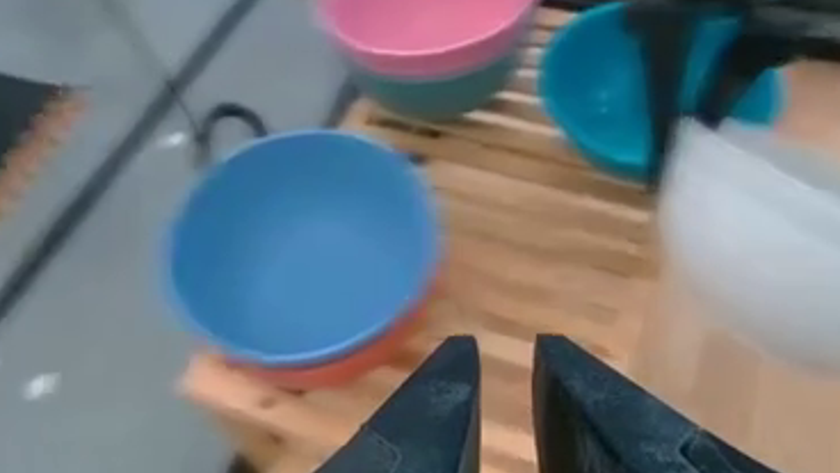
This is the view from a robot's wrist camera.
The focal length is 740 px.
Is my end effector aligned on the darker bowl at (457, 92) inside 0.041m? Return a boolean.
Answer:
True
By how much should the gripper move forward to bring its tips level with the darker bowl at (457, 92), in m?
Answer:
About 0.402m.
